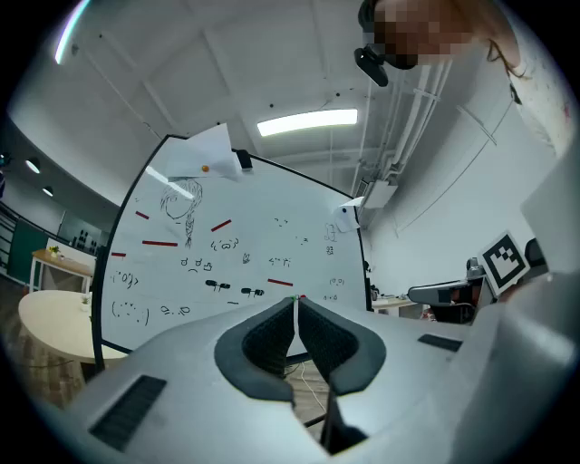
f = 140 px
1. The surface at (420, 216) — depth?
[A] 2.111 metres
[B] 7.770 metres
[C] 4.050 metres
A
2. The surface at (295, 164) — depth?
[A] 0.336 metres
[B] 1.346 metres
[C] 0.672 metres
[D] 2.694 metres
D
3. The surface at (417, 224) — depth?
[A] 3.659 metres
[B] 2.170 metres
B
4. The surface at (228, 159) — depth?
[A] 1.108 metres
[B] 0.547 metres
B
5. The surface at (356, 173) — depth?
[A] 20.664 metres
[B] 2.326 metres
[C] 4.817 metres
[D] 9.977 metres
B
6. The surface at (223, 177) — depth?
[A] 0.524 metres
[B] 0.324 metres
A
